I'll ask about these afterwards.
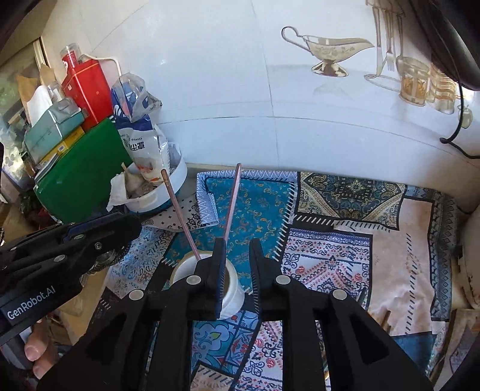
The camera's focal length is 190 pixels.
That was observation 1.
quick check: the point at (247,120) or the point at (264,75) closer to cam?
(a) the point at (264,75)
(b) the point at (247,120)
a
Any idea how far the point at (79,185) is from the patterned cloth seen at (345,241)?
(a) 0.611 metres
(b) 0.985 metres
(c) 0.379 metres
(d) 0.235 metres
a
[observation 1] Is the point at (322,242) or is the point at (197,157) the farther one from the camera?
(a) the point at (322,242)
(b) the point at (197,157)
b
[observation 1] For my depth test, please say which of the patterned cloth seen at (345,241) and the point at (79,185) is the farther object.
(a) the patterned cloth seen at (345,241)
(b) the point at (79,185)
b
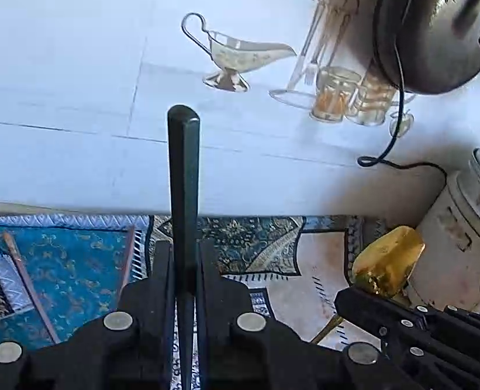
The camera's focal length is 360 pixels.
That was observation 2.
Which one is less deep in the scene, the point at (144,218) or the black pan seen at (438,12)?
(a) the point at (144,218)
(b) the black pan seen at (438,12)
b
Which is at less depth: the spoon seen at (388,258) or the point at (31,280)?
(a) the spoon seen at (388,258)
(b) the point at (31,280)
a
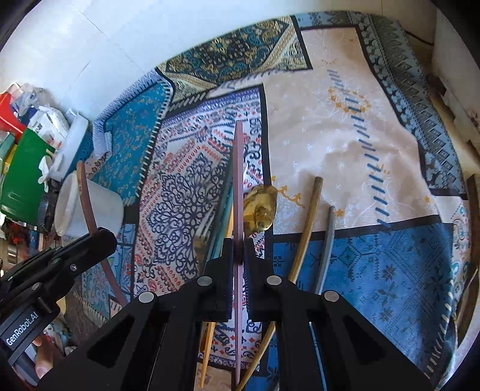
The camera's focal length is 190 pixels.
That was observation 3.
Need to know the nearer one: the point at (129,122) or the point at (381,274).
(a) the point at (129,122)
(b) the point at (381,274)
b
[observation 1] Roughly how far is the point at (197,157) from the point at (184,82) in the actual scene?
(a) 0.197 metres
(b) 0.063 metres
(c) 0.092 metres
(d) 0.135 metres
a
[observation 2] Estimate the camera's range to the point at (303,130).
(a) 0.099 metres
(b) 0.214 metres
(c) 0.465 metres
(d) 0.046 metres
c
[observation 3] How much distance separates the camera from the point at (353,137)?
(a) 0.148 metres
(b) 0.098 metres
a
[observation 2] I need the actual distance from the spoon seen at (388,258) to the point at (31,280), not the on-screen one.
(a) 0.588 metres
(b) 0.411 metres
b
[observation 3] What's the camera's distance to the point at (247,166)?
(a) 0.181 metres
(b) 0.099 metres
a
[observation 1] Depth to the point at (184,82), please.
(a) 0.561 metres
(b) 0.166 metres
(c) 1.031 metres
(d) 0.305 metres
d
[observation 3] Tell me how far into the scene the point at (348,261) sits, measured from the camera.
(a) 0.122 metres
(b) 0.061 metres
a
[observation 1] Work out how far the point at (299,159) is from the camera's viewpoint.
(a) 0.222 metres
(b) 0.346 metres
b
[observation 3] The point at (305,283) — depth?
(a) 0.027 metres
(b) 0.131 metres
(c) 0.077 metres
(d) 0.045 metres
b
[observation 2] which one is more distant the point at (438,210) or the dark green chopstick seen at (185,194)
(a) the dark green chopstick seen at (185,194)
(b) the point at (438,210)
b
